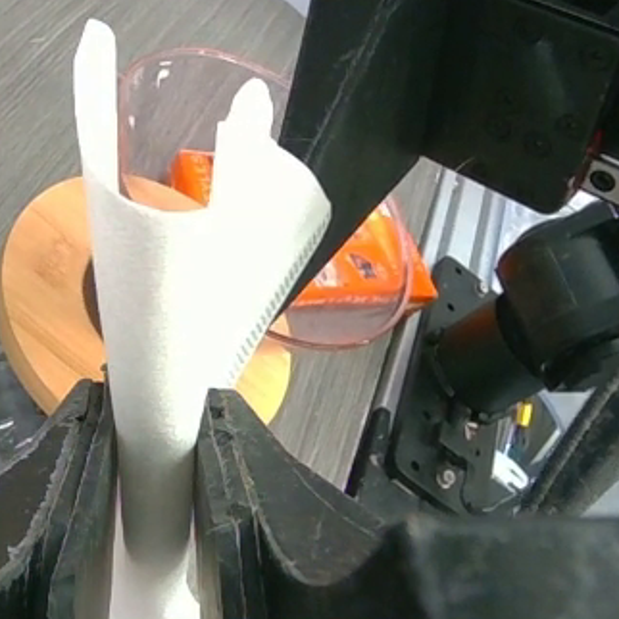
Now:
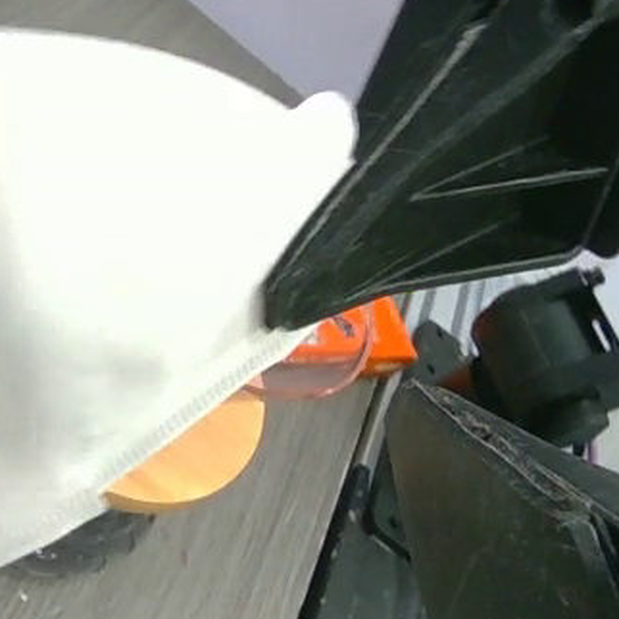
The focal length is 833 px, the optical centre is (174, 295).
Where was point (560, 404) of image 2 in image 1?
[590, 344]
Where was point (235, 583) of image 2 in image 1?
hidden
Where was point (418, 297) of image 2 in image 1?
[434, 231]
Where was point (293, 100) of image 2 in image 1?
hidden
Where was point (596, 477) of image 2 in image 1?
on the gripper
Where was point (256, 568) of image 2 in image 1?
hidden
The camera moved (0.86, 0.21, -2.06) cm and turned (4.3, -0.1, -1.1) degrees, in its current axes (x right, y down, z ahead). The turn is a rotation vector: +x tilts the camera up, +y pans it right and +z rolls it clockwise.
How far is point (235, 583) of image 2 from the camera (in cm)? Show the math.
Same point in image 1: hidden, so can't triangulate
Depth ~ 42.3 cm
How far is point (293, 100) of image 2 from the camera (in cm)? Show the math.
Same point in image 1: hidden, so can't triangulate
Depth ~ 72.5 cm
